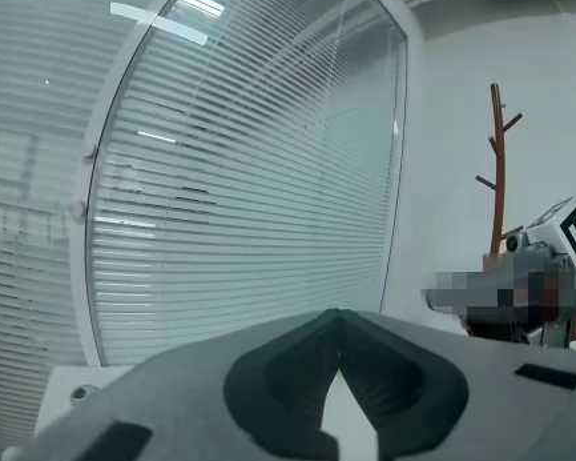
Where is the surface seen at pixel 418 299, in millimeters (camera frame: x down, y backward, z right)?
(392, -914, 684)

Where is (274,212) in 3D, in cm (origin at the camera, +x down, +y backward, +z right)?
(-5.0, -57.6, -3.8)

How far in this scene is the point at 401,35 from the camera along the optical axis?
2.721 ft

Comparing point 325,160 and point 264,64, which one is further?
point 325,160

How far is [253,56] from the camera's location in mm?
449

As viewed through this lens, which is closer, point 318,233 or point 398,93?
point 318,233

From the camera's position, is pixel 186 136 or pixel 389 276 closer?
pixel 186 136

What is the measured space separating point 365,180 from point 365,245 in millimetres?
293

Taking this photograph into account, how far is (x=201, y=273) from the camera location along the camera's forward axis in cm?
48.3

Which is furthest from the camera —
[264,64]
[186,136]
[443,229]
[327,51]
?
[443,229]

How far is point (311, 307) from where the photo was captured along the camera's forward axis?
2.299 ft

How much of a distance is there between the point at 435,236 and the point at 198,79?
1.19 m

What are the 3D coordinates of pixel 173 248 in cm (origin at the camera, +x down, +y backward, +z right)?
(4.2, -44.1, -25.6)

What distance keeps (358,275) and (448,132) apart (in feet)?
3.29

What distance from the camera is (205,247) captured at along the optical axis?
1.581 ft

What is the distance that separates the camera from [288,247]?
24.25 inches

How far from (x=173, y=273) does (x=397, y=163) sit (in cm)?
103.2

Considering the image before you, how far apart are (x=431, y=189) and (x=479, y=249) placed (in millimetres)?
425

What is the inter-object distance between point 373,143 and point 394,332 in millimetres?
910

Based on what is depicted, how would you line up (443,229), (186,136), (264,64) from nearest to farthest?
(186,136) → (264,64) → (443,229)

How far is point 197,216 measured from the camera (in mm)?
462

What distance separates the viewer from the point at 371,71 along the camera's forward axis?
73.0 centimetres

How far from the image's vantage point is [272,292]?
0.60 metres
